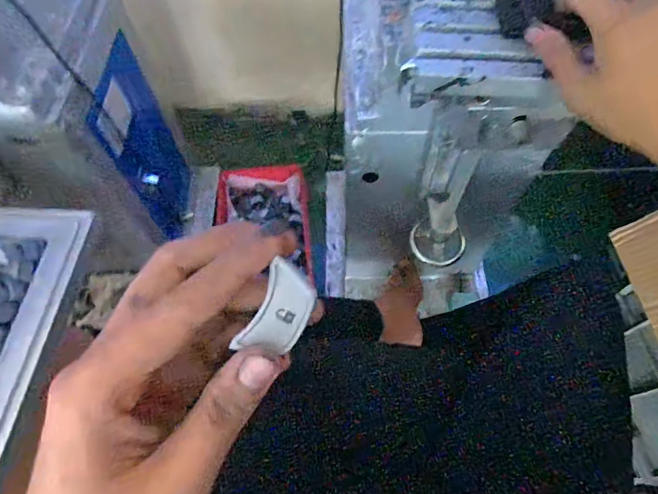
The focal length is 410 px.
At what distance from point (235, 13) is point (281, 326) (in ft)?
4.722

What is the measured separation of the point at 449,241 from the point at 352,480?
0.390 m

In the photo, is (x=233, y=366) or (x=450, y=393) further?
(x=450, y=393)

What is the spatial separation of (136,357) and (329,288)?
0.930 meters

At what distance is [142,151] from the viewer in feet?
2.851

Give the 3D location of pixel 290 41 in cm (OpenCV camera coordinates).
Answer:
(-12.5, -69.4, 140.6)

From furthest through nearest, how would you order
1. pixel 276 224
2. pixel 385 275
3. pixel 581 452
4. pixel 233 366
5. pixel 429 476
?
pixel 276 224 → pixel 385 275 → pixel 429 476 → pixel 581 452 → pixel 233 366

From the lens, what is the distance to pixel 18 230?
0.470 meters

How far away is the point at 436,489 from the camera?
512 millimetres

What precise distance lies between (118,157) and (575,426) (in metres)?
0.841

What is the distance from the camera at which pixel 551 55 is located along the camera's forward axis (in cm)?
30.4

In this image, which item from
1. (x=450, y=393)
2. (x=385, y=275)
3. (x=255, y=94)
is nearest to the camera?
(x=450, y=393)

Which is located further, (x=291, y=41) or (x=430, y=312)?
(x=291, y=41)

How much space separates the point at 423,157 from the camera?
64.4cm

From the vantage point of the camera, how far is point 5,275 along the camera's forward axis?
1.447ft

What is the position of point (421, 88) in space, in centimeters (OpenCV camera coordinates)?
(7.8, -13.2, 34.1)

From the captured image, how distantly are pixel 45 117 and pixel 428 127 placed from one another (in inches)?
21.74

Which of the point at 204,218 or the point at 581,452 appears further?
the point at 204,218

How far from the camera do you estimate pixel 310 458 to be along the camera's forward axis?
0.527 metres

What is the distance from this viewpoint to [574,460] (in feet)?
1.497

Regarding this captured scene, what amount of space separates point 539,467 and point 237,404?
476mm

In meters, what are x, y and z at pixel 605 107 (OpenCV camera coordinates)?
(0.198, -0.100, 0.285)

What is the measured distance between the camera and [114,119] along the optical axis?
30.54 inches
